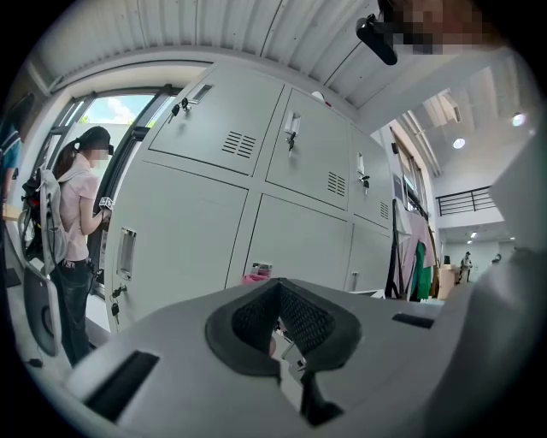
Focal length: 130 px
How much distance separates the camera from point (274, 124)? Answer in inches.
Approximately 12.3 inches.
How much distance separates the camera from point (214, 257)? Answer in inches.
Approximately 9.1 inches.
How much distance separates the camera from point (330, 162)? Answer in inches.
Approximately 14.2 inches.
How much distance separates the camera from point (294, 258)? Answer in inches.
Approximately 11.2 inches.
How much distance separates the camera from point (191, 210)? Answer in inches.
Approximately 8.9 inches.
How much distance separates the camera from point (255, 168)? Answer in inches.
Approximately 11.0 inches.
